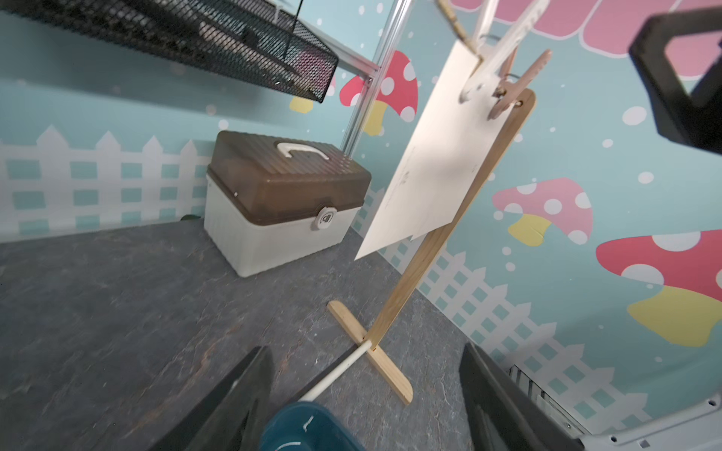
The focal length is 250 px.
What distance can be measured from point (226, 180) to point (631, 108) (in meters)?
0.753

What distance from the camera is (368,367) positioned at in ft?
1.515

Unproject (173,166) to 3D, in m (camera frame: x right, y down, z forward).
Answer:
(-0.391, -0.101, 0.515)

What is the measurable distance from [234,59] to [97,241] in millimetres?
372

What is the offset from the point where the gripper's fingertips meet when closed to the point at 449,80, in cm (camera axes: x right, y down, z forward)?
(4.8, -12.3, 4.5)

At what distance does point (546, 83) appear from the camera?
533 mm

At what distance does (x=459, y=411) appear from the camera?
0.471m

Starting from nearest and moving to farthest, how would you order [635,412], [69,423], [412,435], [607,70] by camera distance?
[69,423] → [412,435] → [607,70] → [635,412]

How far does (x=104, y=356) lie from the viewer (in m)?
0.313

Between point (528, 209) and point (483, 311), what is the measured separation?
10.74 inches

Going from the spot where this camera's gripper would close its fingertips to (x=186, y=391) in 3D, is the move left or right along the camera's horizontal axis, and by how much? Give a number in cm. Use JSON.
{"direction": "left", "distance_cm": 22.7}

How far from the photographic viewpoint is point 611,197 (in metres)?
0.496

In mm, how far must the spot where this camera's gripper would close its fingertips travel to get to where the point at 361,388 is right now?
394

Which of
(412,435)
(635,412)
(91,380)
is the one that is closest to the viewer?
(91,380)

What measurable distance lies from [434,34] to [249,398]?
0.794 m

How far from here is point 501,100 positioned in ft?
0.720

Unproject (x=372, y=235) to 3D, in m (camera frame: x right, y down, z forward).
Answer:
(0.006, 0.011, 0.181)

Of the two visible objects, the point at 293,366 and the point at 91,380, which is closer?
the point at 91,380

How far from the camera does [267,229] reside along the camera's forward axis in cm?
44.8

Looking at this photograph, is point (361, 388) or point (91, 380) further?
point (361, 388)

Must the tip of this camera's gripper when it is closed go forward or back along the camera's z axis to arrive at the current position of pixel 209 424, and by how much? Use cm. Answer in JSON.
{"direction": "back", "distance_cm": 3.5}

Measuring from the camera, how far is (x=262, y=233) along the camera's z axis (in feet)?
1.456

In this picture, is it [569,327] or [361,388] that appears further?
[569,327]

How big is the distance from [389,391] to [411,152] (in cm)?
43.3

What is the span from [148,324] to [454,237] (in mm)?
657

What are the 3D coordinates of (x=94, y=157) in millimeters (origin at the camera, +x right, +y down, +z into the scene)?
(-451, -96, 420)

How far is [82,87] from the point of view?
0.371 metres
